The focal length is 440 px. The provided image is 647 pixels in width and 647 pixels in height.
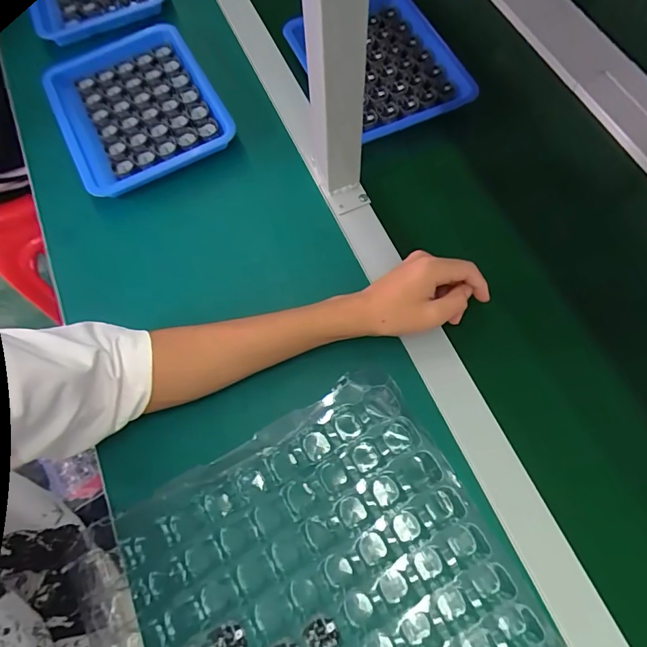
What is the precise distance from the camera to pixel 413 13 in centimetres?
60.6

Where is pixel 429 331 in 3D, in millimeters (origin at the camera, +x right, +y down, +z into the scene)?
(97, 7, 402)

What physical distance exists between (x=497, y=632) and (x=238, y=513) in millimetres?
218

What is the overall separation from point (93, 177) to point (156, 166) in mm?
70

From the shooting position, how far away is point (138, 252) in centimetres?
51.5

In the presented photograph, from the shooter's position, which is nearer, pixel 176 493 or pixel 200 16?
pixel 176 493

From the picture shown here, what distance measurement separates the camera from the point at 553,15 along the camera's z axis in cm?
86.8

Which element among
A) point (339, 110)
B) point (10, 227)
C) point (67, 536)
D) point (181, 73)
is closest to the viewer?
point (67, 536)

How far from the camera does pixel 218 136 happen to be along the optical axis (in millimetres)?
496

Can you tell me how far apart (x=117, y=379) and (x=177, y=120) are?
1.090 feet

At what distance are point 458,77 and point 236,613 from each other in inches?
25.01

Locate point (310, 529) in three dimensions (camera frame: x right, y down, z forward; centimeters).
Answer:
(-1.1, 17.0, 36.5)

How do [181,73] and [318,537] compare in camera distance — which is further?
[181,73]

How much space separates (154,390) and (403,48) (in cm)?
51.2

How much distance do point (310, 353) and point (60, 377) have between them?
0.20 meters

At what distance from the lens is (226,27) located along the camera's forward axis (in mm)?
571

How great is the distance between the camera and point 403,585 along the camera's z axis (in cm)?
34.7

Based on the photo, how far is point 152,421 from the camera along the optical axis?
413 millimetres

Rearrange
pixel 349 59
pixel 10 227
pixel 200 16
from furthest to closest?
pixel 10 227, pixel 200 16, pixel 349 59

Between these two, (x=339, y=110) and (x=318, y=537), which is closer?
(x=318, y=537)

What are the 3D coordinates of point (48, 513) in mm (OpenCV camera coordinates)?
(-199, 138, 320)

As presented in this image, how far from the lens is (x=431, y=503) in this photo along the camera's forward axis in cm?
36.8

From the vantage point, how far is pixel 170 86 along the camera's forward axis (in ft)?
1.74
